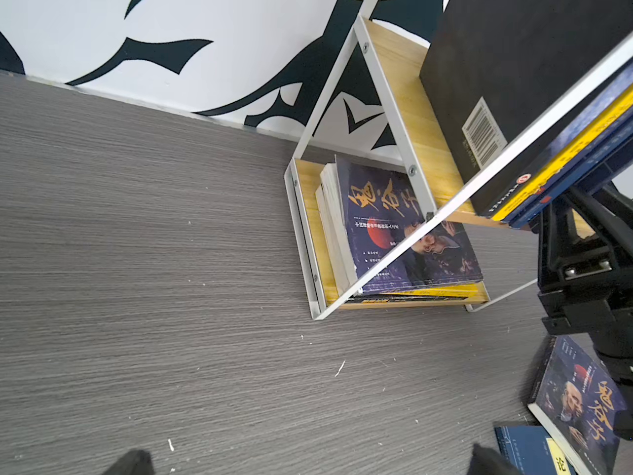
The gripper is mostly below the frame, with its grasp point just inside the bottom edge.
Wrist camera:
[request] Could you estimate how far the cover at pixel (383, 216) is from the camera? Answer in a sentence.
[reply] I'd say 15.3 inches.
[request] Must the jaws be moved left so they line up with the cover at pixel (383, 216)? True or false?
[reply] false
